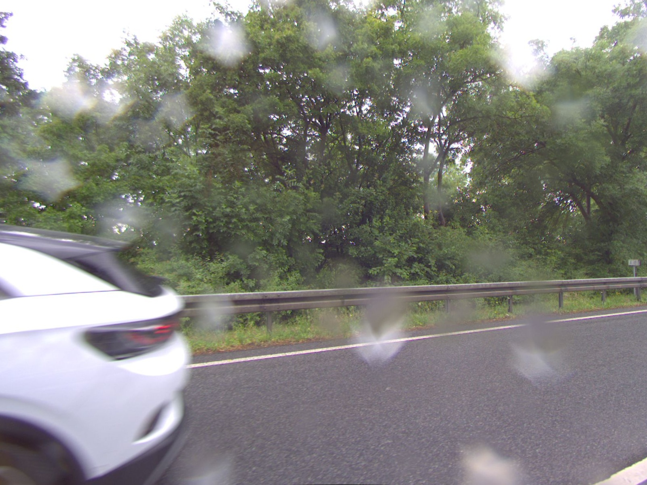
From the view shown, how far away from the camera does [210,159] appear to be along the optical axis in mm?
10870

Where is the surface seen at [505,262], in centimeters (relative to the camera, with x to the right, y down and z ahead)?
(633, 68, 1353)

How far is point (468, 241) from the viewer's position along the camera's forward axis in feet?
39.0

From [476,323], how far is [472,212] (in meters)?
8.80

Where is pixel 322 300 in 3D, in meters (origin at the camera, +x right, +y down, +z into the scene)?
(-0.02, 0.96, 6.89)

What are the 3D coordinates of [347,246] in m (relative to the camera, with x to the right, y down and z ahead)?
(0.65, 0.10, 10.56)

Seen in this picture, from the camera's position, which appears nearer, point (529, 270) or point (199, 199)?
point (199, 199)

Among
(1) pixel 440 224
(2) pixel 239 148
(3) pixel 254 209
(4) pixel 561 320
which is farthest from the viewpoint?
(1) pixel 440 224

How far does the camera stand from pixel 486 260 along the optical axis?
1138 centimetres

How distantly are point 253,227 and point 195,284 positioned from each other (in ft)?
23.1

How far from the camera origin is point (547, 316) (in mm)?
8510

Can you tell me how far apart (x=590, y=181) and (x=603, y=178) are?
1.02 metres

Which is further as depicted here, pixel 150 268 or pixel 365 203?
pixel 365 203

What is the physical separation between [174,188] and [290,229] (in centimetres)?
272

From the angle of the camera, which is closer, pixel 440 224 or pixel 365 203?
pixel 365 203

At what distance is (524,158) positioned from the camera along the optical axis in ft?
51.8

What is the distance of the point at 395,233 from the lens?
38.6 ft

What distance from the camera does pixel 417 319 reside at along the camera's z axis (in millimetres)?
7914

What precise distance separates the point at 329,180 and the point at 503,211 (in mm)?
7849

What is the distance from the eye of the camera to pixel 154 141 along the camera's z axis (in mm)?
13024

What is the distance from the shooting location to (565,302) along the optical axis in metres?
10.3

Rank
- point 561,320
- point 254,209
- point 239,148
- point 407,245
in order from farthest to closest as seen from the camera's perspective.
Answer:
point 407,245, point 239,148, point 254,209, point 561,320

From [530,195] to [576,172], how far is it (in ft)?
8.11
